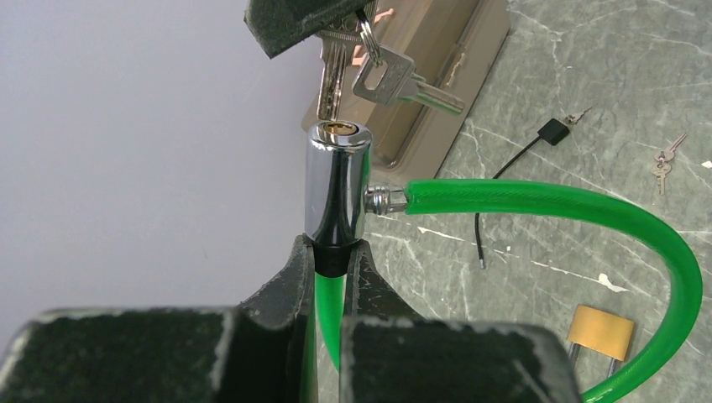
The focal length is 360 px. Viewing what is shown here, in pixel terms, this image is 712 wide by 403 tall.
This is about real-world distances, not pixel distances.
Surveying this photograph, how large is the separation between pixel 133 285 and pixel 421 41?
0.66 meters

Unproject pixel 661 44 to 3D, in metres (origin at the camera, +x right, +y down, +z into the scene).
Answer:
(0.440, -0.230, 0.516)

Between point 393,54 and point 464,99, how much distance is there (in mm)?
616

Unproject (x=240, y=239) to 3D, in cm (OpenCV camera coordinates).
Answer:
(-23.9, 7.5, 75.6)

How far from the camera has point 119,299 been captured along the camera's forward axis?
2.103 feet

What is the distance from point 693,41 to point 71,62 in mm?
892

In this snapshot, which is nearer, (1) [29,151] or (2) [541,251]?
(2) [541,251]

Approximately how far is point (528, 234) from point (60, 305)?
0.75 metres

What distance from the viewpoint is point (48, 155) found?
0.55 metres

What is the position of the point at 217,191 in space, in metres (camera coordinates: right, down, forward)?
(-0.270, -0.024, 0.711)

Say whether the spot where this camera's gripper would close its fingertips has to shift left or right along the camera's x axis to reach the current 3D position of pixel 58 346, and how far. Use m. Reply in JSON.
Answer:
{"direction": "left", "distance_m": 0.020}

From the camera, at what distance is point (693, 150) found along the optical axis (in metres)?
0.43

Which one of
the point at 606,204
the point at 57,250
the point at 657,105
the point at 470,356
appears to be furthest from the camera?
the point at 57,250

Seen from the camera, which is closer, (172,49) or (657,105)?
(657,105)

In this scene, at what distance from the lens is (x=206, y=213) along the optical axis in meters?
0.71

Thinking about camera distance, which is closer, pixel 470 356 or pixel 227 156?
pixel 470 356

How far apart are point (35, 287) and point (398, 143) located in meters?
0.63

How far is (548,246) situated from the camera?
497 mm

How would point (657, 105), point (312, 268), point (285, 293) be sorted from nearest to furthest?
point (285, 293), point (312, 268), point (657, 105)

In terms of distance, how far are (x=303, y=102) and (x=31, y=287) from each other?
22.60 inches

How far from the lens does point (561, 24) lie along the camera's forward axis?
0.65 metres

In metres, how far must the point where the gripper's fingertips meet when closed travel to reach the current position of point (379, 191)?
0.03

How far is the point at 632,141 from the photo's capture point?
485 millimetres

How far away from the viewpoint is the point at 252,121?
72.5 cm

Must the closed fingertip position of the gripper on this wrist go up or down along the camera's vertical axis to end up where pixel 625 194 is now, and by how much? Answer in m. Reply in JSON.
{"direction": "up", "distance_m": 0.030}

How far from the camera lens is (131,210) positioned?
628 mm

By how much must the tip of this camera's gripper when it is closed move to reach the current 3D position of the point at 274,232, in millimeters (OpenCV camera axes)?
(-173, 45, 651)
